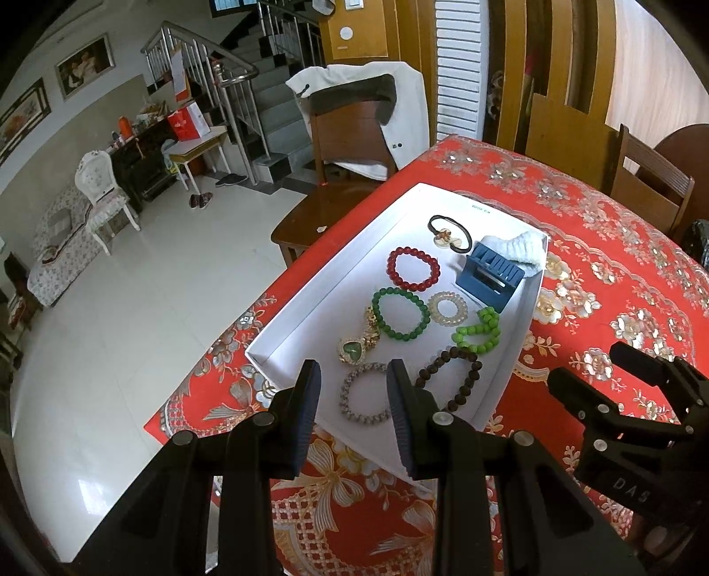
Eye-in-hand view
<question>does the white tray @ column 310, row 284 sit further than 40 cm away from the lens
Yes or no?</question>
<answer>no</answer>
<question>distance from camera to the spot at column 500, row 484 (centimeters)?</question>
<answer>5.6 cm</answer>
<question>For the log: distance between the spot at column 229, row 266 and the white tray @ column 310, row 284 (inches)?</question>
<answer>54.8 in</answer>
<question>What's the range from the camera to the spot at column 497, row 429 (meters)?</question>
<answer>0.203 m</answer>
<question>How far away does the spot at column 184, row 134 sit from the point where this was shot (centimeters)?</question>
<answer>187.4 cm</answer>
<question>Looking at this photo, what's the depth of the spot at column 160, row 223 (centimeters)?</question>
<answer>197.6 cm</answer>
